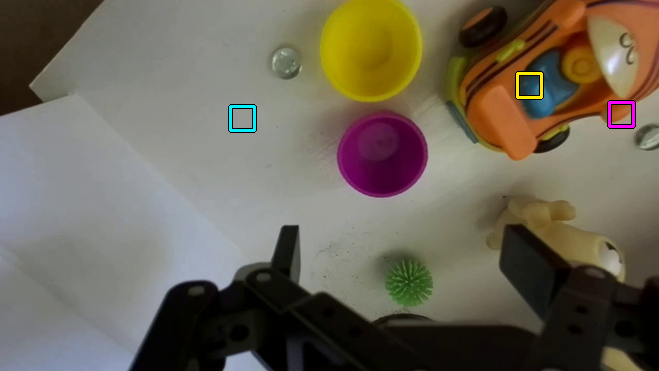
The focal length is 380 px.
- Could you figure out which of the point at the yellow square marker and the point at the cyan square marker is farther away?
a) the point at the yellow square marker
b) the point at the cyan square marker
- b) the point at the cyan square marker
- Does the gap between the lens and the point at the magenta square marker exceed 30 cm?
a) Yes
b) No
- b) No
